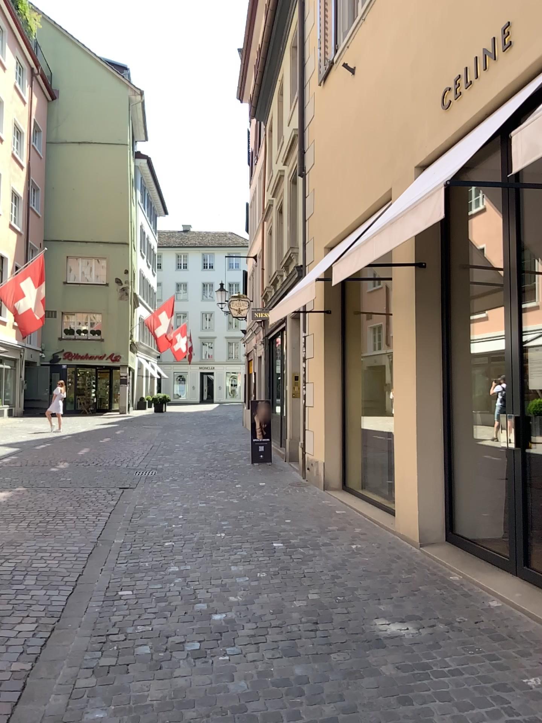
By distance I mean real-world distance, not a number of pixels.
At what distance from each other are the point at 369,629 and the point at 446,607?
64 centimetres

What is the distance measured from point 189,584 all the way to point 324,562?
3.73 ft

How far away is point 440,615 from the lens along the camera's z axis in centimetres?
381

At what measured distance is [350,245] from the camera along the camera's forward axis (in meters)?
4.69

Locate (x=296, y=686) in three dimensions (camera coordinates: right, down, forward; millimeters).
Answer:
(120, 1614, 2977)

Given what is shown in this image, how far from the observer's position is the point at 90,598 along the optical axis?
165 inches

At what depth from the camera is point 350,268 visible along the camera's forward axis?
4.64m

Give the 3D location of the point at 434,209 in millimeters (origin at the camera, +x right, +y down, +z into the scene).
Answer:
(995, -920, 3688)

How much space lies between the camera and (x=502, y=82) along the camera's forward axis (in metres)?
4.18

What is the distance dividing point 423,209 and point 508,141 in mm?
940

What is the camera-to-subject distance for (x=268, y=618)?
3812 mm

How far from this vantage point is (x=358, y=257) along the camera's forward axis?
4.51 m

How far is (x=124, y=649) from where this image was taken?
11.3 feet

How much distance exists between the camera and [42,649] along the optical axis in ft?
11.3

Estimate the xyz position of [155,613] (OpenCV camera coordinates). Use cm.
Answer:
(-76, 166, 394)
